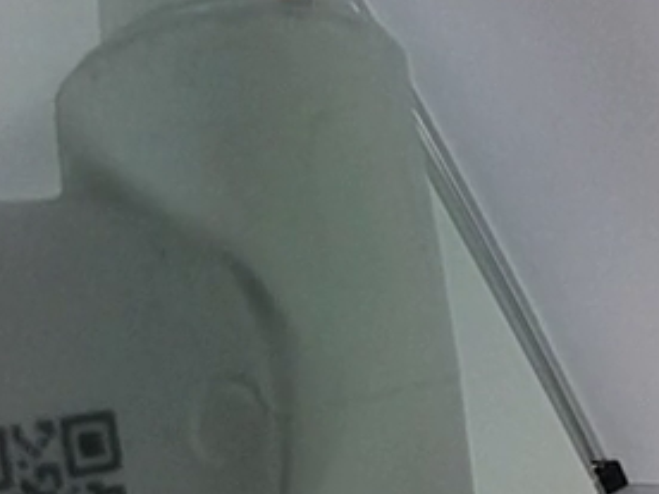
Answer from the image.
Compared with the point at (x=574, y=82), is the point at (x=352, y=65) closer to the camera?
(A) Yes
(B) No
(A)
Compared with the point at (x=118, y=101), is the point at (x=462, y=201) closer to the camera?
(A) No
(B) Yes
(A)
How far does the point at (x=194, y=223) sit from the point at (x=352, y=65)?
(A) 1.9 centimeters
(B) 0.9 centimeters
(A)
Camera distance of the point at (x=373, y=380)?
(A) 3.1 centimeters
(B) 1.5 centimeters
(C) 12.9 centimeters
(D) 6.4 centimeters
(D)
How far away does the point at (x=194, y=223) sit from the point where this was shot?
(A) 3.1 centimeters
(B) 0.8 centimeters
(C) 1.5 centimeters
(D) 6.2 centimeters
(D)
Estimate the distance from the camera to the point at (x=232, y=261).
(A) 4.4 centimeters
(B) 3.1 centimeters
(C) 6.1 centimeters
(C)
